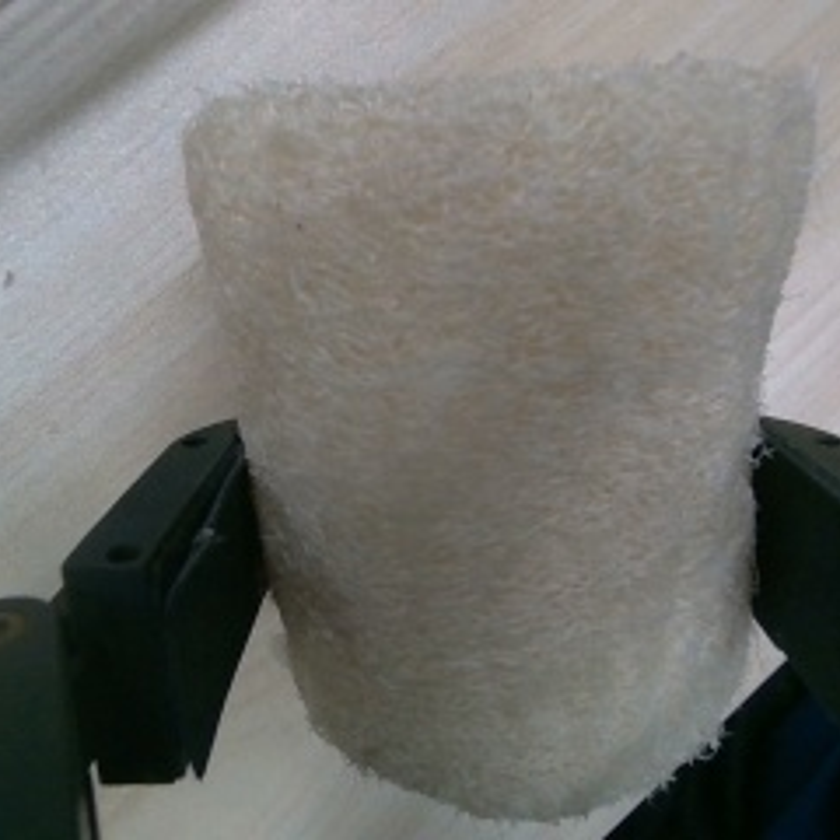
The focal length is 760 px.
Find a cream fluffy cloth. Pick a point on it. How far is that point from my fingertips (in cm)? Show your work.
Where the fingertips would meet: pixel (495, 470), depth ≈ 11.4 cm
Cream fluffy cloth: pixel (498, 243), depth ≈ 6.0 cm
Forward = object depth − fingertip depth = 6.0 − 11.4 = -5.4 cm
Right of the fingertips ≈ -0.4 cm
Down from the fingertips ≈ -2.1 cm
Total distance = √(forward² + right² + down²) = √((-5.4)² + (-0.4)² + (-2.1)²) = 5.8 cm
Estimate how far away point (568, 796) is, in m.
0.082
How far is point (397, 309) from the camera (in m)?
0.063
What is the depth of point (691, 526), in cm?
7.4
